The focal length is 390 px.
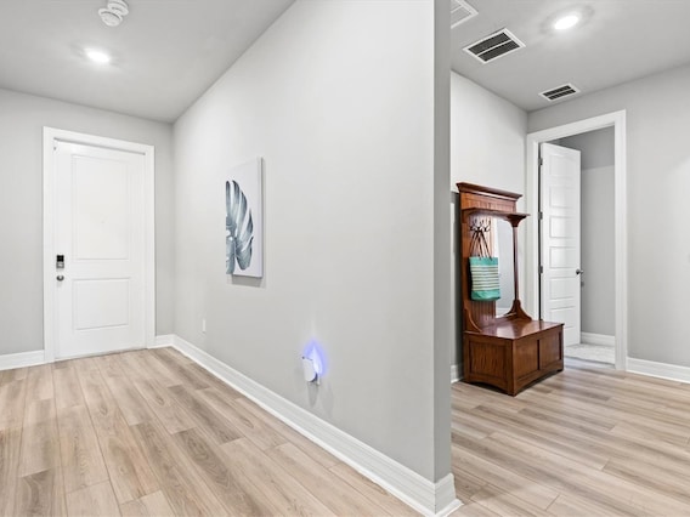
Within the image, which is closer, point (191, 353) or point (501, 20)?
point (501, 20)

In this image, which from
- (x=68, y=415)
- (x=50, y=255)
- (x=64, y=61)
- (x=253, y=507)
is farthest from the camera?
(x=50, y=255)

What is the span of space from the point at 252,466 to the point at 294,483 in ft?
0.92

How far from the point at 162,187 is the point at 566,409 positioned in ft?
15.1

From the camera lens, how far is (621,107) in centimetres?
372

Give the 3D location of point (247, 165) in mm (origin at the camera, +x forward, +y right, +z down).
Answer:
(2999, -745, -707)

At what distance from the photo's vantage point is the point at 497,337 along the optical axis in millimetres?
3064

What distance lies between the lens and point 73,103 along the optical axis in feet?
13.4

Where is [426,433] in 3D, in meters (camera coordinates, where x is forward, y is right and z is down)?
(1.67, 0.35, 0.74)

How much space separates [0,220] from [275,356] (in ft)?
10.3

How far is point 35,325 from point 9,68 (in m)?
2.36

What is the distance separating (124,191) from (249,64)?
2353mm

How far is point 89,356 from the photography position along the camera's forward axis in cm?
419

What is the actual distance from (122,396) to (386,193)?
2.60 m

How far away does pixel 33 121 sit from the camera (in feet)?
12.7

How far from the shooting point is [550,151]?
14.3 ft

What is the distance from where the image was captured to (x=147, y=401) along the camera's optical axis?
9.50 feet

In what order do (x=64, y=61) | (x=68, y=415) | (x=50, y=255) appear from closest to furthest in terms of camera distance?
(x=68, y=415)
(x=64, y=61)
(x=50, y=255)

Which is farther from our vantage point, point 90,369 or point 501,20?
point 90,369

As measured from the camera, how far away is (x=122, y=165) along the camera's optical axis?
440 centimetres

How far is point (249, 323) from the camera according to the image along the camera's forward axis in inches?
120

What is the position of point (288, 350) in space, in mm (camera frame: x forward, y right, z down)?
(2566, -368, 597)

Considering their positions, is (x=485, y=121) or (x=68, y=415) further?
(x=485, y=121)
